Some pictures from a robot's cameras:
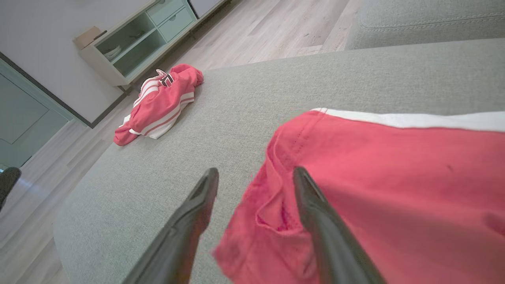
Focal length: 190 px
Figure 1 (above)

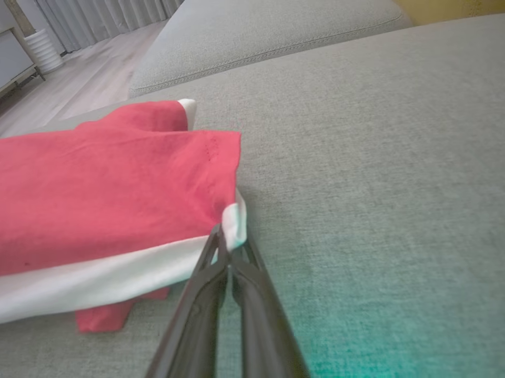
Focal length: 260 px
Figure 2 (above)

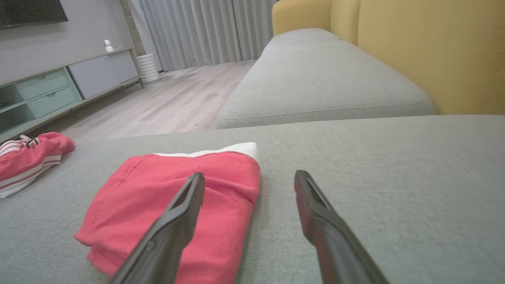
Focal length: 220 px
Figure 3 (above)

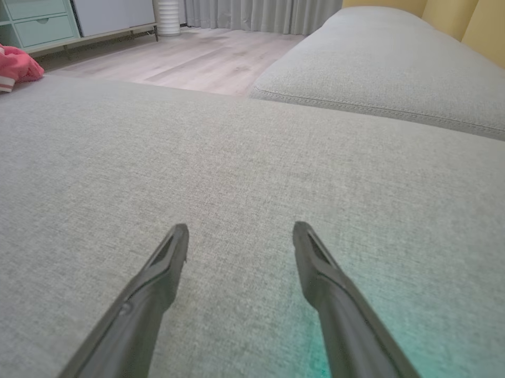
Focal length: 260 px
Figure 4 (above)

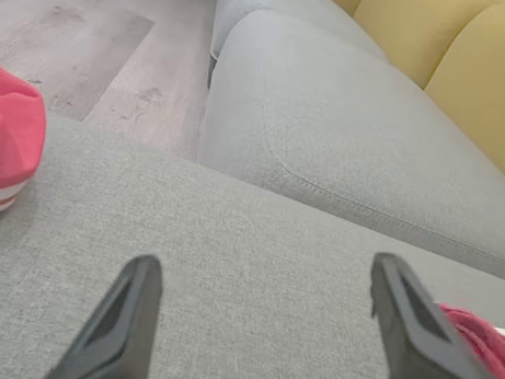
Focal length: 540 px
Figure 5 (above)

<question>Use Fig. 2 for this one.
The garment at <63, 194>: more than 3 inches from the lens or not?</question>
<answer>yes</answer>
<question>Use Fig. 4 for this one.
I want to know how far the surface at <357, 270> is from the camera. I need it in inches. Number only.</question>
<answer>4.4</answer>
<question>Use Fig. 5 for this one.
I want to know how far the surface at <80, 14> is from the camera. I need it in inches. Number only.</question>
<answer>78.0</answer>
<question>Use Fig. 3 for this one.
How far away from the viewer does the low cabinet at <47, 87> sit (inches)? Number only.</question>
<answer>70.9</answer>
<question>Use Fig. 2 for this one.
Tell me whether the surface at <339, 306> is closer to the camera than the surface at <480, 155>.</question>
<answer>yes</answer>
